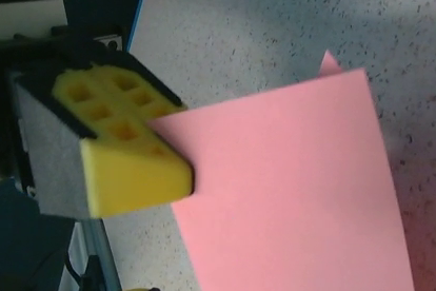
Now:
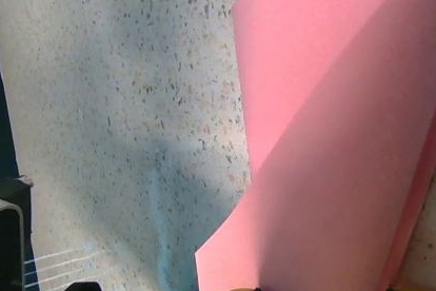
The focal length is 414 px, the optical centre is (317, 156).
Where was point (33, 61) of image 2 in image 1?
out of view
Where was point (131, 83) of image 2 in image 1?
[262, 33]
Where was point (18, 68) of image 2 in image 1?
out of view
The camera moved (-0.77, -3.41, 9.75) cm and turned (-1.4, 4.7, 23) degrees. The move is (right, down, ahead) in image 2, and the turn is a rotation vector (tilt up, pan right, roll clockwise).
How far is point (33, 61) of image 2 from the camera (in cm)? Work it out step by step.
In image 1: out of view, so can't triangulate
Depth by eye ≈ 35.7 cm
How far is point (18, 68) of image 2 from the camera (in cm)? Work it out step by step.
In image 1: out of view, so can't triangulate
Depth by eye ≈ 41.6 cm
